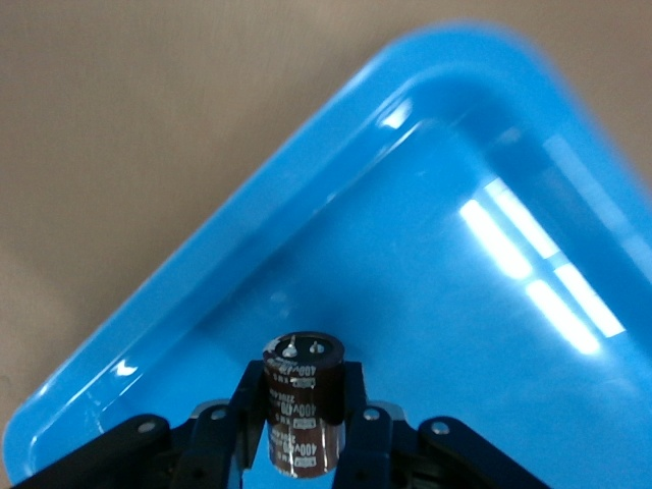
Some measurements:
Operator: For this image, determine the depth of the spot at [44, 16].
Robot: about 153mm
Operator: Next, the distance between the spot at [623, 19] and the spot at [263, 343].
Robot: about 182mm
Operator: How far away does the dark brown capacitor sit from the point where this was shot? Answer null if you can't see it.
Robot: about 131mm
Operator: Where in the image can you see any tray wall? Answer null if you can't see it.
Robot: [255, 229]
